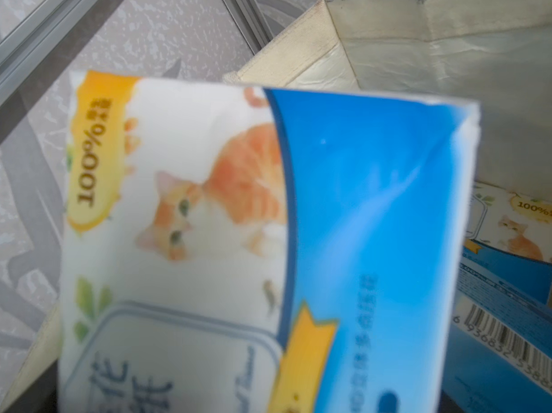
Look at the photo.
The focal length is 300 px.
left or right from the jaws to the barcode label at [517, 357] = right
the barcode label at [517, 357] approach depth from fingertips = 0.023 meters
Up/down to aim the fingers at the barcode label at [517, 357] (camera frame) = down
